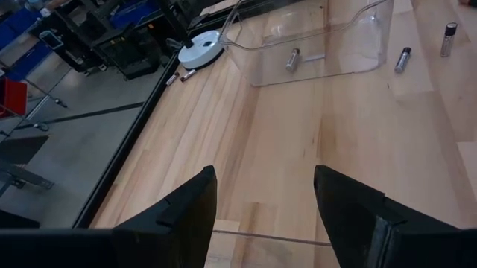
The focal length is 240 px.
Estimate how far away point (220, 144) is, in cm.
40.4
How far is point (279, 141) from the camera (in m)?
0.35
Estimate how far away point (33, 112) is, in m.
3.51
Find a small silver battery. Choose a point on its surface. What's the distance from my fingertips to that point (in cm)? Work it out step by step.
Where the fingertips would meet: pixel (262, 178), depth ≈ 11.0 cm
Small silver battery: pixel (451, 27), depth ≈ 29.0 cm
Forward = object depth - fingertip depth = 29.0 - 11.0 = 18.0 cm
Right of the fingertips ≈ 24.6 cm
Down from the fingertips ≈ -15.2 cm
Straight-line distance = sqrt(forward^2 + right^2 + down^2) = sqrt(18.0^2 + 24.6^2 + (-15.2)^2) = 34.1 cm
